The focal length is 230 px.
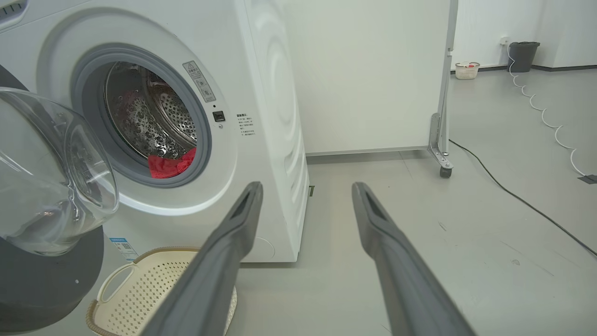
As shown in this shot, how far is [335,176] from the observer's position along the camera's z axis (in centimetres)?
100.8

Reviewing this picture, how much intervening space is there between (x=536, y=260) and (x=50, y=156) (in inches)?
38.89

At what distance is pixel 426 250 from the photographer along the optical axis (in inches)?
24.14

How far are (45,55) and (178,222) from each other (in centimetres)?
44.0

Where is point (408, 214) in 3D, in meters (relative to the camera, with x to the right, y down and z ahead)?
(0.357, 0.155, 0.740)

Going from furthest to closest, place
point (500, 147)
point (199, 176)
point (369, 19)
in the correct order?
point (500, 147) > point (369, 19) > point (199, 176)

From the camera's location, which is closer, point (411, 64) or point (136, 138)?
point (136, 138)

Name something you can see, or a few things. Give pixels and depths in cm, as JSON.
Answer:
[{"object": "narrow pale warning label", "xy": [199, 86], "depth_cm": 42.4}, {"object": "big white front-loading washing machine", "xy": [229, 159], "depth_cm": 48.9}]

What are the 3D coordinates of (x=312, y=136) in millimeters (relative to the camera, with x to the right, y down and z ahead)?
(71, -135, 1033)

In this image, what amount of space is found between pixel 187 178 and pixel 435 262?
25.18 inches

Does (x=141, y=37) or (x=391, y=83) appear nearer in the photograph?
(x=141, y=37)

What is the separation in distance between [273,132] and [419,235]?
0.51 m

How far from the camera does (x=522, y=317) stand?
0.43 meters

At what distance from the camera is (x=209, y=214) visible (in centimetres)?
56.1

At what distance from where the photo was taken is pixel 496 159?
91.7cm

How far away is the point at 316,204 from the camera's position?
85.7cm

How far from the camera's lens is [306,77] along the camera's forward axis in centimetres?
91.2

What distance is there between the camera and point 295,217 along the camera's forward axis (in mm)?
646
